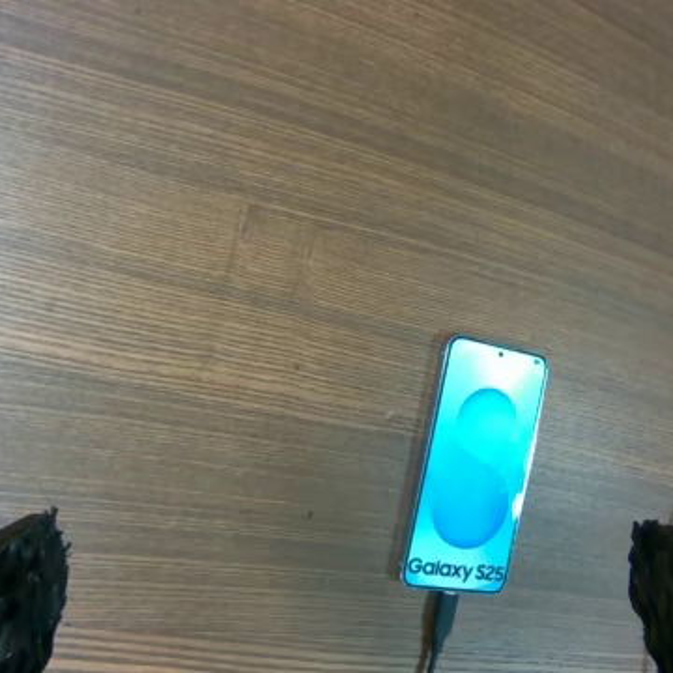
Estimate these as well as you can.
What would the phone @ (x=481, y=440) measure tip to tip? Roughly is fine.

Best guess, 6 in.

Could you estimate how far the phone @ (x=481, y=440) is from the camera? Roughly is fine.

I'd say 14 in.

